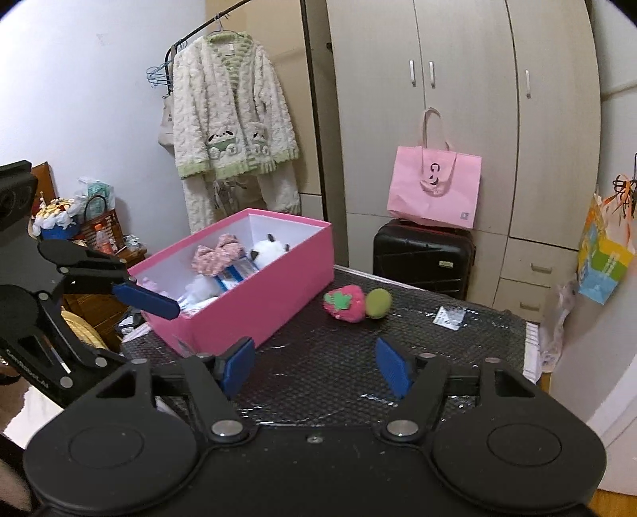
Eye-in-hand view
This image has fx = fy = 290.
Give me the range from the camera to the spot at (x=150, y=108).
[A] 0.75 m
[B] 1.27 m
[B] 1.27 m
0.4 m — is the spot at (x=253, y=87) closer than that to the camera?
[A] Yes
[B] No
[B] No
How far away does the spot at (x=368, y=234) sit from the point where this was shot?
[A] 0.17 m
[B] 0.65 m
[C] 0.33 m
[D] 1.28 m
[D] 1.28 m
how far apart the spot at (x=368, y=234) and the spot at (x=510, y=84)
[A] 0.42 m
[B] 0.88 m
[B] 0.88 m
Of the spot at (x=288, y=202) and the spot at (x=354, y=207), which is a longer way from the camera?
[A] the spot at (x=288, y=202)
[B] the spot at (x=354, y=207)
[A] the spot at (x=288, y=202)
What distance separates the spot at (x=510, y=84) from the camera?
[A] 0.34 m
[B] 0.68 m
[B] 0.68 m
Need depth of the spot at (x=542, y=349) from the camera.
[A] 0.94 m
[B] 2.06 m
[C] 0.43 m
[A] 0.94 m
